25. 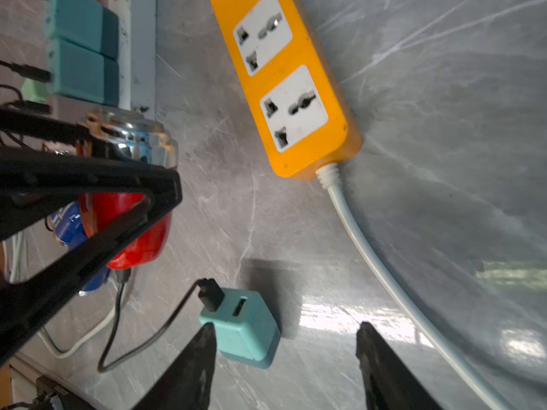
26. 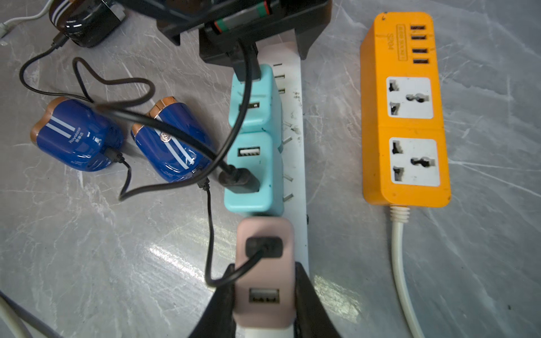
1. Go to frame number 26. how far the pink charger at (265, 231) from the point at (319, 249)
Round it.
about 10 cm
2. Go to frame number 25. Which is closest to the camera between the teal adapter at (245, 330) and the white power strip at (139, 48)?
the teal adapter
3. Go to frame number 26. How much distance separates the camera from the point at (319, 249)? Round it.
about 17 cm
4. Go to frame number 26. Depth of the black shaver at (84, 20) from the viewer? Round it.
about 20 cm
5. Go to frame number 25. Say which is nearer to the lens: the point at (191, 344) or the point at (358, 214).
the point at (191, 344)
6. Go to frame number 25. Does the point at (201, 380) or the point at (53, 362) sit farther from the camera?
the point at (53, 362)
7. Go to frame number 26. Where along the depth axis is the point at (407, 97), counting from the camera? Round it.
about 16 cm
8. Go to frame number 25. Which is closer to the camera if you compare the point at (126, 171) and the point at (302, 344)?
the point at (126, 171)
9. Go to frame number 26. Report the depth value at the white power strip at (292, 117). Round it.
about 16 cm
